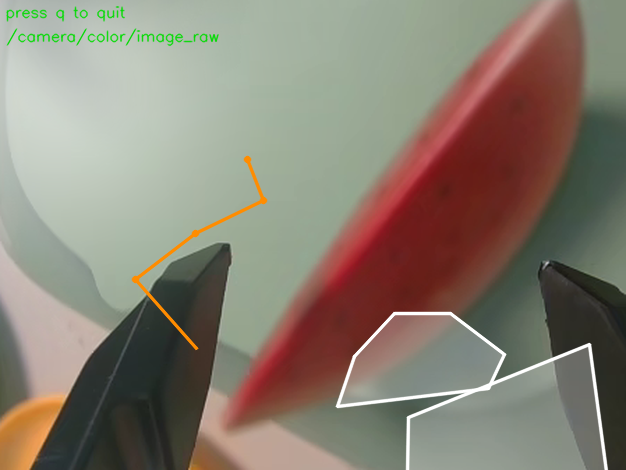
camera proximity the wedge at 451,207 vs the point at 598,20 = the wedge at 451,207
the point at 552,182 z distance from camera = 14.6 centimeters
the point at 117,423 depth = 7.9 centimeters
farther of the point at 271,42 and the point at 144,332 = the point at 271,42
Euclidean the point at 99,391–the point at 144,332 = 1.3 centimeters
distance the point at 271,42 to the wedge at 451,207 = 12.7 centimeters
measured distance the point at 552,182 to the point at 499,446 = 9.1 centimeters
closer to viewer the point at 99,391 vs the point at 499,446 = the point at 99,391
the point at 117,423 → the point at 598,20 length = 16.4 centimeters
